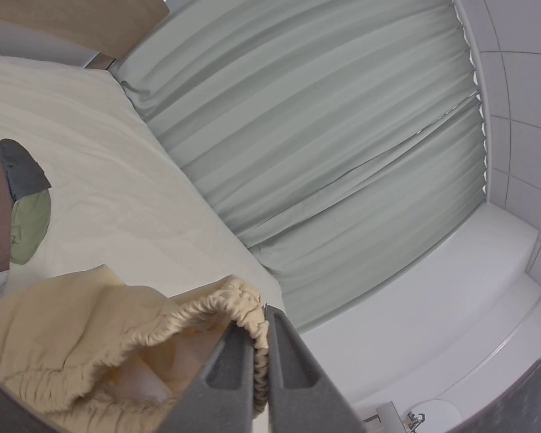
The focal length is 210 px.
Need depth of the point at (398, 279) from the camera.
1.973 m

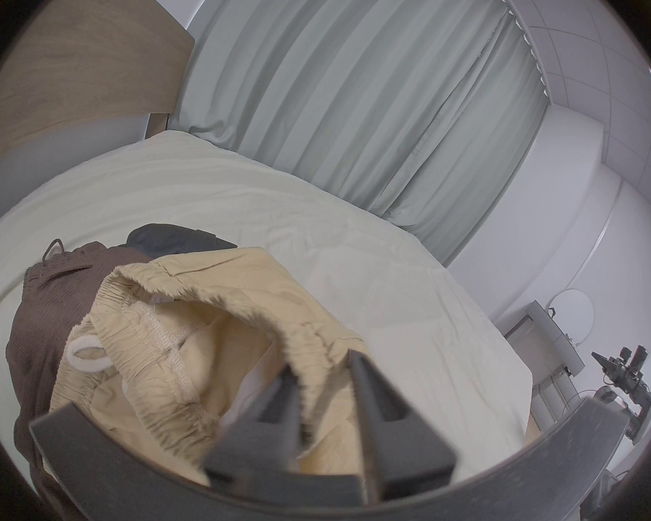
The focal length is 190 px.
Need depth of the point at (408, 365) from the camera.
0.305 m

